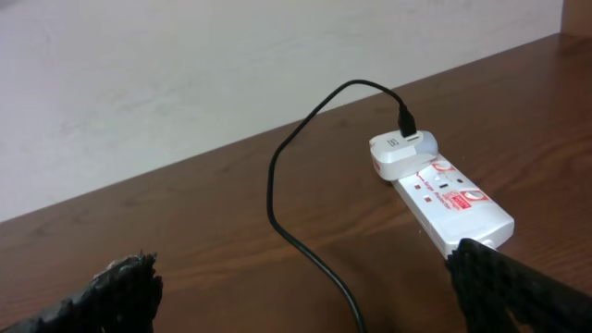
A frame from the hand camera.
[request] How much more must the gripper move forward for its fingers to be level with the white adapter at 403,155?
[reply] I'd say 225 millimetres.
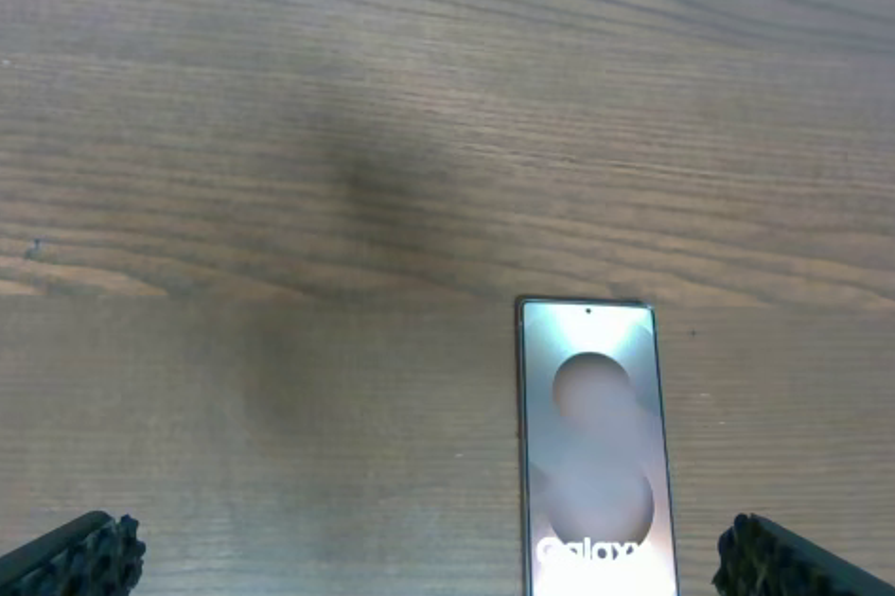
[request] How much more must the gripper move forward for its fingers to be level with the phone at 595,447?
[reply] I'd say 188 millimetres.
